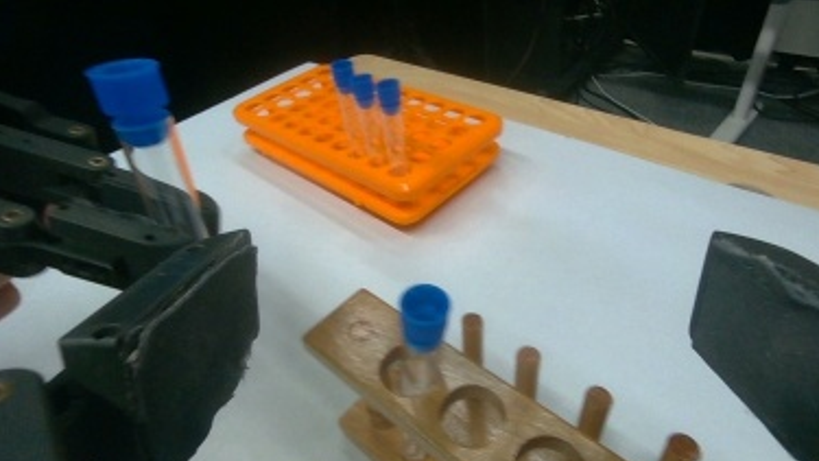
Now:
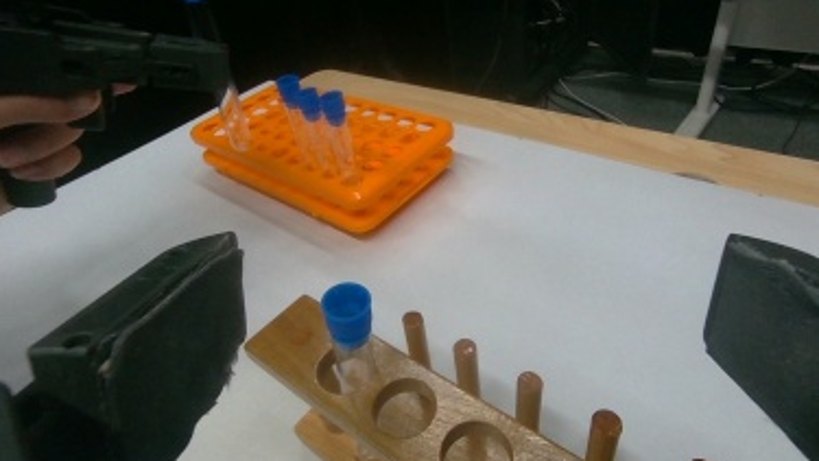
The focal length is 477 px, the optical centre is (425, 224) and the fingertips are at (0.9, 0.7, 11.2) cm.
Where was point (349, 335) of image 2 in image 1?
[422, 338]
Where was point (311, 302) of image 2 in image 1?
[367, 296]
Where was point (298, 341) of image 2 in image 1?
[356, 336]
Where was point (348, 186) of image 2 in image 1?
[395, 177]
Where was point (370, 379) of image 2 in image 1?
[435, 382]
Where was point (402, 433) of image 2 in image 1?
[463, 440]
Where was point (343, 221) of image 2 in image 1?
[387, 212]
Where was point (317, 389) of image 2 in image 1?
[379, 388]
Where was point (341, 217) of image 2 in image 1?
[385, 207]
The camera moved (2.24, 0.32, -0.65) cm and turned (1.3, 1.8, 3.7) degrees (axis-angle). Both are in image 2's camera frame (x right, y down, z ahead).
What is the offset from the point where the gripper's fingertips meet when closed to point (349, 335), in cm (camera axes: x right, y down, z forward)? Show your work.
Match in image 1: (422, 338)
Lens distortion: small
Without the rotation = (422, 338) rotated by (-1.3, -1.8, -3.7) degrees = (415, 350)
Disparity in x = 415 − 349 = 66 px
Pixels from centre = 415 − 425 = -10 px
Depth = (focal length × move right − pixels from centre × move ahead) / disparity = (477 × 2.24 − (-10) × (-0.65)) / 66 = (1068.48 − 6.5) / 66 = 1061.98 / 66 = 16.1 cm
Right of the camera = (x − centre x) × depth / focal length = (349 − 425) × 16.1 / 477 = -2.6 cm
Down from the camera = (y − centre y) × depth / focal length = (335 − 224) × 16.1 / 477 = 3.7 cm
From the fingertips = (right, down, depth) − fingertips = (-2.6, 3.7, 16.1) − (0.9, 0.7, 11.2) = (-3.5, 3.0, 4.9) cm
Would the fingertips close on that exact spot? no
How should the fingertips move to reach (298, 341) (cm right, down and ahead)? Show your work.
Match in image 1: (356, 336)
Lens distortion: small
Without the rotation = (356, 336) rotated by (-1.3, -1.8, -3.7) degrees = (348, 353)
Disparity in x = 348 − 298 = 50 px
Pixels from centre = 348 − 425 = -77 px
Depth = (focal length × move right − pixels from centre × move ahead) / disparity = (477 × 2.24 − (-77) × (-0.65)) / 50 = (1068.48 − 50.05) / 50 = 1018.43 / 50 = 20.4 cm
Right of the camera = (x − centre x) × depth / focal length = (298 − 425) × 20.4 / 477 = -5.4 cm
Down from the camera = (y − centre y) × depth / focal length = (341 − 224) × 20.4 / 477 = 5.0 cm
From the fingertips = (right, down, depth) − fingertips = (-5.4, 5.0, 20.4) − (0.9, 0.7, 11.2) = (-6.3, 4.3, 9.2) cm
Would the fingertips close on that exact spot? no
